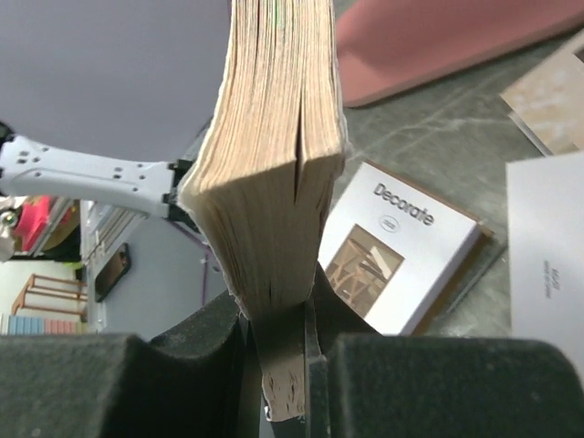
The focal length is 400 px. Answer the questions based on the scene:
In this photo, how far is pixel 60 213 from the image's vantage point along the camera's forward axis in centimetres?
131.1

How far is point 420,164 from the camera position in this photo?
17.99 inches

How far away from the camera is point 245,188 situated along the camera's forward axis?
0.064 meters

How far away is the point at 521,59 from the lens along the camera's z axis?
0.411m

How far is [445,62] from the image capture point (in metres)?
0.444

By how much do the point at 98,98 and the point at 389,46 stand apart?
53.0 cm

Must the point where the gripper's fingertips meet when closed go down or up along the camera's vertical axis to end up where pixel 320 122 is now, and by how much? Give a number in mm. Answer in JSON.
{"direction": "up", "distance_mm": 34}

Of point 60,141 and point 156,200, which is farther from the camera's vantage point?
point 60,141

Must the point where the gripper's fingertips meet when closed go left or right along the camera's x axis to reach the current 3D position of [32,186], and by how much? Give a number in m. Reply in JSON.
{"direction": "left", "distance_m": 0.311}

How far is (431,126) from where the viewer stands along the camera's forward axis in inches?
18.22

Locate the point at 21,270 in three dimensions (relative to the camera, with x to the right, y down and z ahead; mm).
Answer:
(-1821, 347, 2688)

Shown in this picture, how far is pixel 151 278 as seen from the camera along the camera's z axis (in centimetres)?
79.4

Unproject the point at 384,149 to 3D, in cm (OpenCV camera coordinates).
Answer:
(11.8, -8.9, 49.9)

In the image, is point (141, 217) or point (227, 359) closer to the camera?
point (227, 359)

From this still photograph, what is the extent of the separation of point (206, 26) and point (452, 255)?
0.581 m

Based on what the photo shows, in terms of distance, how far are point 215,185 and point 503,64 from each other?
46.6 cm

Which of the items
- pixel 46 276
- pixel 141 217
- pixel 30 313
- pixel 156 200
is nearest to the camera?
pixel 156 200

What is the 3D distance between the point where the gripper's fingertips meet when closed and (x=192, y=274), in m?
0.578

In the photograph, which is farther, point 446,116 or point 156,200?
point 156,200

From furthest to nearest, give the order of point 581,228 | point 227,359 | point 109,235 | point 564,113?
point 109,235 > point 564,113 > point 581,228 > point 227,359

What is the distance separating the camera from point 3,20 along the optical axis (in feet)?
1.997

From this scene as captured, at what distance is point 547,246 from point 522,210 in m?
0.031

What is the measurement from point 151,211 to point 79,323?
94.66 inches

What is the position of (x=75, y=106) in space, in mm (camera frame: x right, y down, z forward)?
(-398, -207, 730)

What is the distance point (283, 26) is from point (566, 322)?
0.264 meters

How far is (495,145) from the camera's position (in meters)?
0.402

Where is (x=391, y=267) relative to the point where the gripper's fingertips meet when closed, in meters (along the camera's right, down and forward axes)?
(0.101, 0.031, 0.242)
